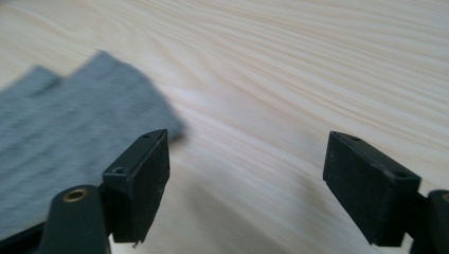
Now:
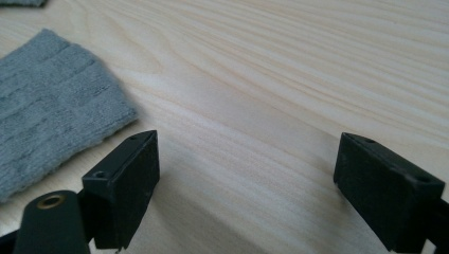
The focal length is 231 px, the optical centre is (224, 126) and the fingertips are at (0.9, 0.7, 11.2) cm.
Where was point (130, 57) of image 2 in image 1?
[174, 75]
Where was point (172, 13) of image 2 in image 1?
[208, 33]
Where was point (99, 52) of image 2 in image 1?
[146, 70]
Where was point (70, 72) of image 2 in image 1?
[123, 89]
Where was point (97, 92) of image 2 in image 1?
[147, 107]
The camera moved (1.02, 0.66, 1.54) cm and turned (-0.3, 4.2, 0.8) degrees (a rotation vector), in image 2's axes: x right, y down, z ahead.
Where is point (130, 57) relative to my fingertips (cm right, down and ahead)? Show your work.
In image 1: (174, 75)
Lens distortion: small
Without the rotation = (174, 75) rotated by (0.3, -4.2, -0.8) degrees = (155, 74)
Shift in x = 155 - 130 = 25 px
Pixels from centre = 155 - 224 = -69 px
Depth = (focal length * move right - pixels from centre * move ahead) / shift = (231 * 1.02 - (-69) * 1.54) / 25 = (235.62 - (-106.26)) / 25 = 341.88 / 25 = 13.7 cm
Right of the camera = (x - centre x) * depth / focal length = (130 - 224) * 13.7 / 231 = -5.6 cm
Down from the camera = (y - centre y) * depth / focal length = (57 - 126) * 13.7 / 231 = -4.1 cm
From the fingertips = (right, down, depth) - fingertips = (-5.6, -4.1, 13.7) - (0.9, 0.7, 11.2) = (-6.5, -4.8, 2.5) cm
Would closing now pinch that exact spot? no
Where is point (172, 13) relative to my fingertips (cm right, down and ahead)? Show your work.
In image 1: (208, 33)
Lens distortion: small
Without the rotation = (208, 33) rotated by (0.3, -4.2, -0.8) degrees = (189, 31)
Shift in y = 31 - 13 = 18 px
Pixels from centre = 31 - 126 = -95 px
Depth = (focal length * move down - pixels from centre * move ahead) / shift = (231 * 0.66 - (-95) * 1.54) / 18 = (152.46 - (-146.3)) / 18 = 298.76 / 18 = 16.6 cm
Right of the camera = (x - centre x) * depth / focal length = (172 - 224) * 16.6 / 231 = -3.7 cm
Down from the camera = (y - centre y) * depth / focal length = (13 - 126) * 16.6 / 231 = -8.1 cm
From the fingertips = (right, down, depth) - fingertips = (-3.7, -8.1, 16.6) - (0.9, 0.7, 11.2) = (-4.6, -8.8, 5.4) cm
Would closing now pinch that exact spot? no
